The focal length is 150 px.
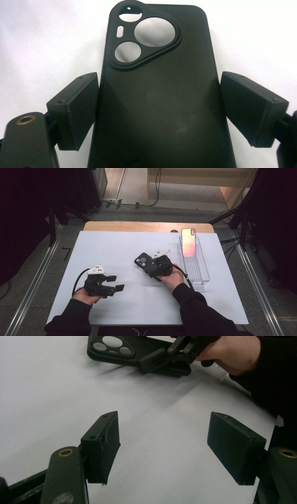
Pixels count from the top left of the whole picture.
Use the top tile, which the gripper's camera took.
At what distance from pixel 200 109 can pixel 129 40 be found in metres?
0.060

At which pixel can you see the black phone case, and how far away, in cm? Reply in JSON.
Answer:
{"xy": [158, 105], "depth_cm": 8.1}

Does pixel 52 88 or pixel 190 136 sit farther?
pixel 52 88

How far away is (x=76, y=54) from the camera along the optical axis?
13.7cm

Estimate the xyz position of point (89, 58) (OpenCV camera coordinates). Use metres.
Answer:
(-0.052, -0.023, 0.135)

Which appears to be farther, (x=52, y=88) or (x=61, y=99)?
(x=52, y=88)

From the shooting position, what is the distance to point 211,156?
2.78 inches

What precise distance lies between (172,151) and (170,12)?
0.093 meters

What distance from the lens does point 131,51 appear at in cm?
12.9

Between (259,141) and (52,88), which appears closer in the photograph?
(259,141)

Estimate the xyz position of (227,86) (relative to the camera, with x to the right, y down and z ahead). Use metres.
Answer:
(0.044, 0.001, 0.083)

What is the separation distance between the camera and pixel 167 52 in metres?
0.093

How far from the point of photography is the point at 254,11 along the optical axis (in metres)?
0.161

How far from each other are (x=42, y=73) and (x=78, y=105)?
0.091 m

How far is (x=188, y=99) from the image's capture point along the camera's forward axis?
83mm

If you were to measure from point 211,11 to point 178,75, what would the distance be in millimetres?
114

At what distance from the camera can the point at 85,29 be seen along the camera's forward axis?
0.495 ft

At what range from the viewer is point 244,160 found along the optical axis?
0.097 meters
